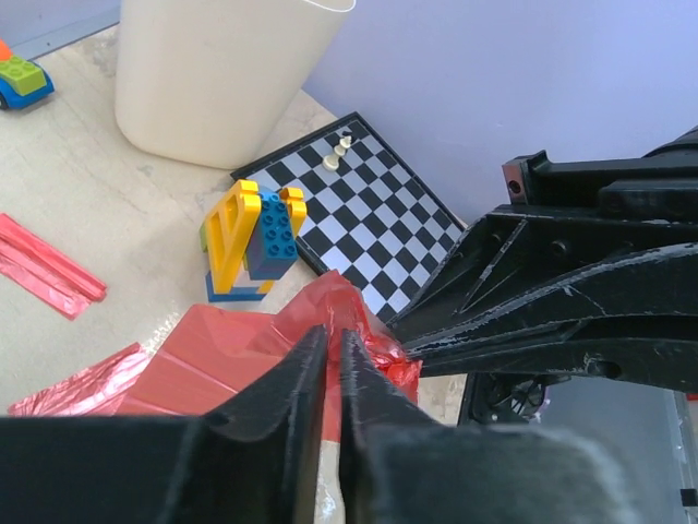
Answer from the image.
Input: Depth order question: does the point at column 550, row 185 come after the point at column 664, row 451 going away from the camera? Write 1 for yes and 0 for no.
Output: 0
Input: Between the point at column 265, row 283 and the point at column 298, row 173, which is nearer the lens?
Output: point at column 265, row 283
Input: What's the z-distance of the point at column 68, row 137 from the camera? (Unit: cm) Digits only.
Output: 48.2
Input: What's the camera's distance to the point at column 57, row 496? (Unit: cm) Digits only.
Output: 3.0
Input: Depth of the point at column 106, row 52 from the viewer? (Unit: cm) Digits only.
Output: 56.2
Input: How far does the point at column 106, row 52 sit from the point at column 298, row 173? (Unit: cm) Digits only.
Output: 29.7
